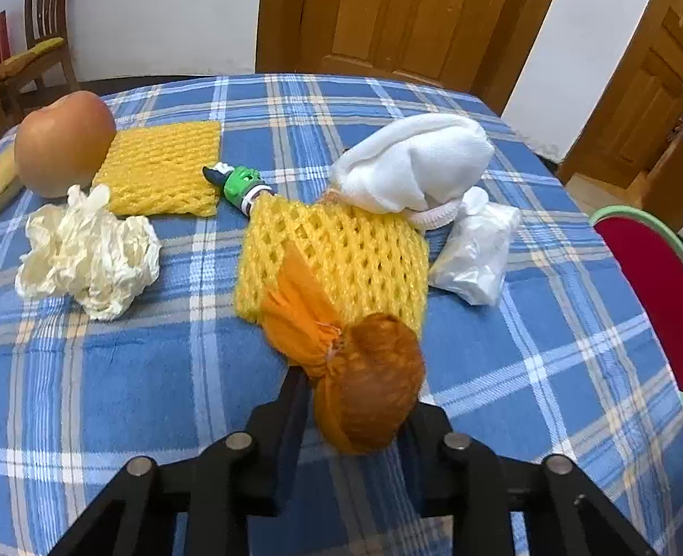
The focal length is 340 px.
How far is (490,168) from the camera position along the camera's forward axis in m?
0.249

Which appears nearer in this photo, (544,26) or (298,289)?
(298,289)

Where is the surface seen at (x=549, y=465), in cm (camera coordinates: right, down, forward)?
(4.9, 4.4, 6.1)

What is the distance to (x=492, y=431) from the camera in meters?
0.127

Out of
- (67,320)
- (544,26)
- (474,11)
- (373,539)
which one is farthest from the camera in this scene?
(474,11)

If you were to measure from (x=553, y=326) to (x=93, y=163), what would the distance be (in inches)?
11.31

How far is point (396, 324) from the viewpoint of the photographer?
9.5 cm

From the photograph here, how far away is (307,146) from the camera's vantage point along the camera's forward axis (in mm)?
222

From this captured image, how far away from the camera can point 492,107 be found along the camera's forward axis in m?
1.094

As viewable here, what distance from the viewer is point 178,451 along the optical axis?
4.13 inches

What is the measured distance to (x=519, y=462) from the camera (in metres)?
0.070

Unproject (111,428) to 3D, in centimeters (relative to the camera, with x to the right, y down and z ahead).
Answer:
(-9.2, 5.9, 10.3)

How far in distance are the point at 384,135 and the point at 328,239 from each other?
4.6 cm

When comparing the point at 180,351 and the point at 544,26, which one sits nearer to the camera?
the point at 180,351

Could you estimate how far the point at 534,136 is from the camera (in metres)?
1.147

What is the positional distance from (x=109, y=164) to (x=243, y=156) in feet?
0.287

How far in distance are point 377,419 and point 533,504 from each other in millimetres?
49

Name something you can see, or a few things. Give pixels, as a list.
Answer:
- yellow foam net (335, 256)
- orange net ball (368, 383)
